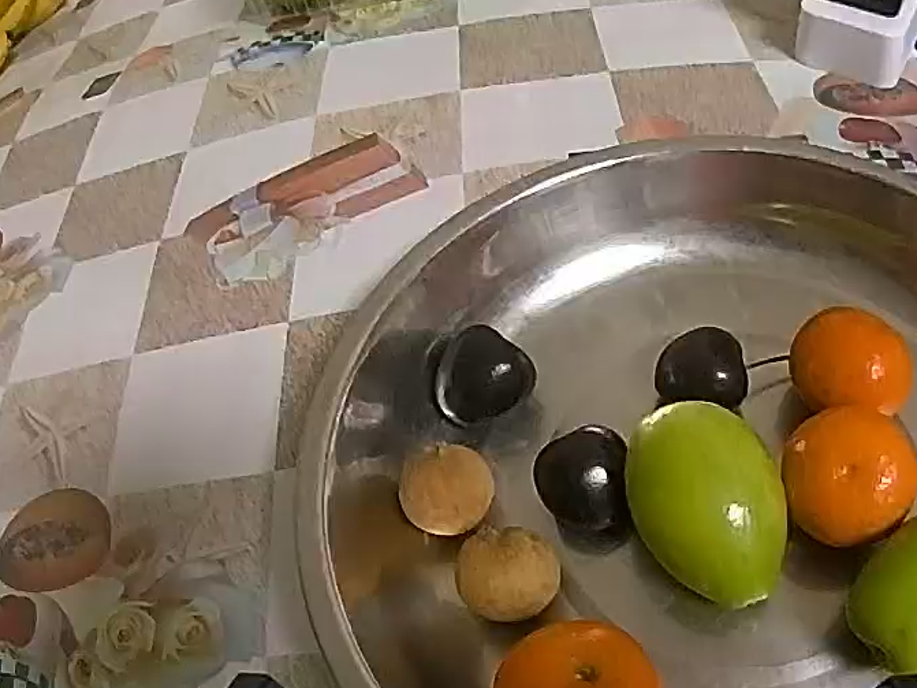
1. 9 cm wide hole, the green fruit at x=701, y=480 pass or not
Yes.
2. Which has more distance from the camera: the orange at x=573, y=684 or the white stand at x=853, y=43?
The white stand.
